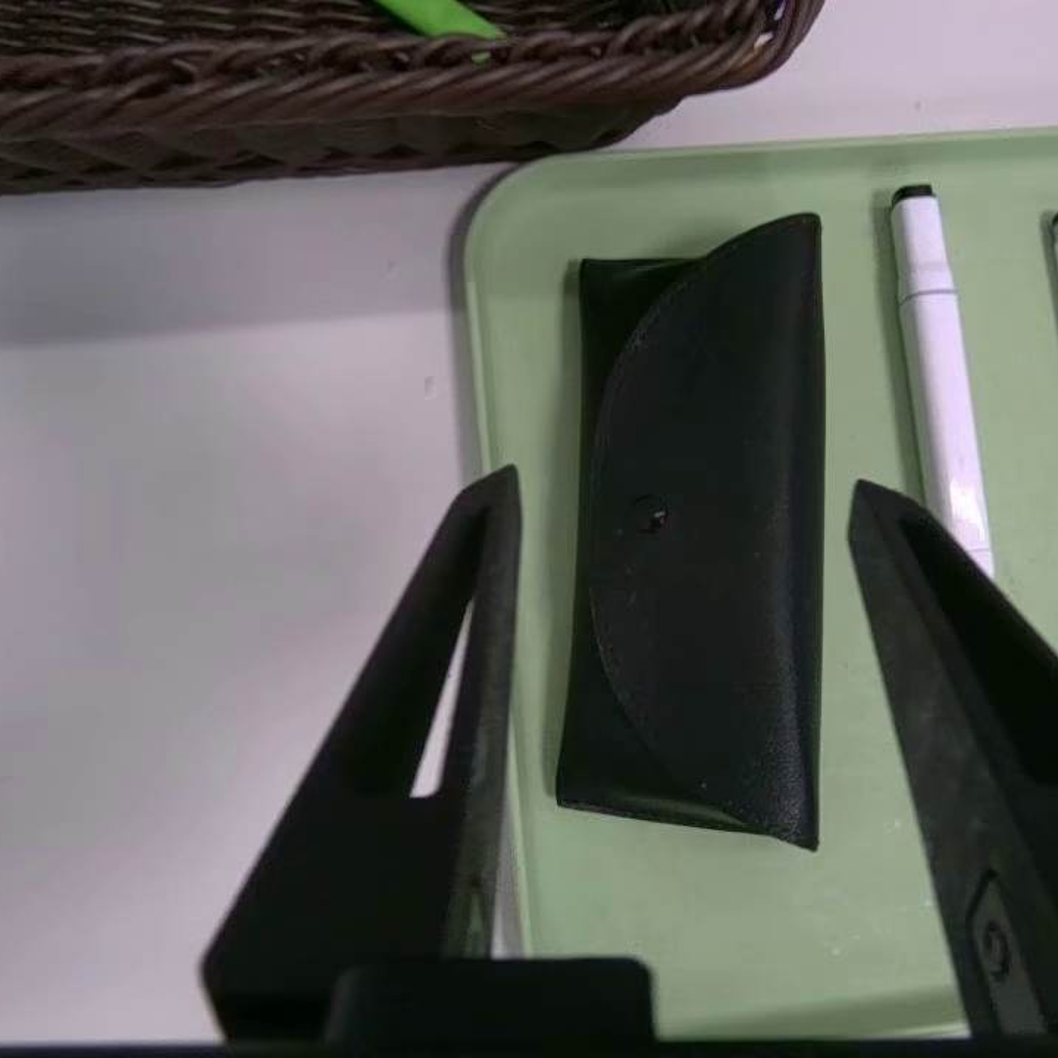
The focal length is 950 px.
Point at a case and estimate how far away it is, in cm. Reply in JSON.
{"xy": [703, 529], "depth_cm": 25.1}
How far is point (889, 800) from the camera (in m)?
0.28
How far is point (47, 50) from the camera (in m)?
0.29
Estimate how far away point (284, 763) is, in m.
0.27
